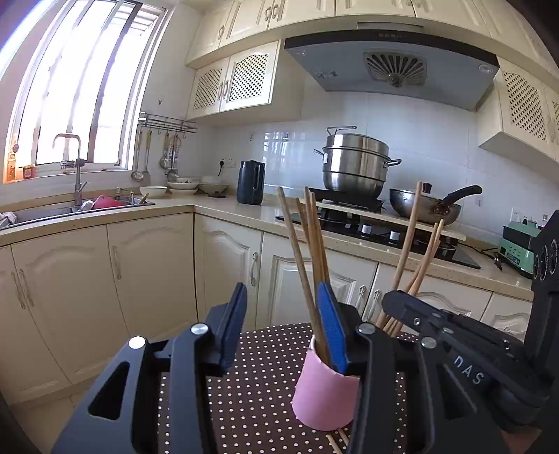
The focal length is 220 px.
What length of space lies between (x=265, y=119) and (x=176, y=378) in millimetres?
1435

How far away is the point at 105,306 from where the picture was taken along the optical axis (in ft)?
2.002

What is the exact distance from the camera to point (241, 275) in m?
0.864

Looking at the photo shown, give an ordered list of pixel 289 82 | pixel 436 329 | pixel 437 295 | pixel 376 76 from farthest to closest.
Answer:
pixel 289 82 > pixel 376 76 > pixel 437 295 > pixel 436 329

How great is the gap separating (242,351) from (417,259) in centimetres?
50.4

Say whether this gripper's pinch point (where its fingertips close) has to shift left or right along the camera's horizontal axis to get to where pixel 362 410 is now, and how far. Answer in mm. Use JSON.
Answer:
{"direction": "right", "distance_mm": 23}

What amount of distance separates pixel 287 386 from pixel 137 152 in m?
1.448

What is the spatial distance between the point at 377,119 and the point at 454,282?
940mm

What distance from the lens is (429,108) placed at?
0.812 m

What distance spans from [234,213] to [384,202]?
760mm

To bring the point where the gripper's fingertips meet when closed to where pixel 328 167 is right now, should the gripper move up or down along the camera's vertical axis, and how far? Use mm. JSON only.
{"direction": "up", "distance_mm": 302}

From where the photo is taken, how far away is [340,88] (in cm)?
101.0

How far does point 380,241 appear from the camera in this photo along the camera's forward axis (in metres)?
0.644

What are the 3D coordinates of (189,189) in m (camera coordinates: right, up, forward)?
(-0.601, 0.293, 1.303)

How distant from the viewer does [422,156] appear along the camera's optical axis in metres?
0.898

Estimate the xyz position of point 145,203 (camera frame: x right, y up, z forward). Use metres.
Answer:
(-0.624, 0.141, 0.842)

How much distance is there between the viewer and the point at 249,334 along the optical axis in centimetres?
32.0

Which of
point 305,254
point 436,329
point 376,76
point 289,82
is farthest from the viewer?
point 289,82

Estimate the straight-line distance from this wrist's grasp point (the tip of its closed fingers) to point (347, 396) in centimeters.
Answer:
11.8

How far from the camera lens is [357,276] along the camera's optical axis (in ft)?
2.011

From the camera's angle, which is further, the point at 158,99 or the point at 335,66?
the point at 158,99

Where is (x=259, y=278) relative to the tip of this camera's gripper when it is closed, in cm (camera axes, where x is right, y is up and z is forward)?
(-8.3, -13.8, 68.5)

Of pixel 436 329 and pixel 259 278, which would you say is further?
pixel 259 278

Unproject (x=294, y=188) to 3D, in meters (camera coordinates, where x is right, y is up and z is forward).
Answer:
(0.084, 0.287, 1.344)

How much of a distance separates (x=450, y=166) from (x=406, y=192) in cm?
51.2

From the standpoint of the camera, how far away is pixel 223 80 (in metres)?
1.089

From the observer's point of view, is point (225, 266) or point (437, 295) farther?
point (225, 266)
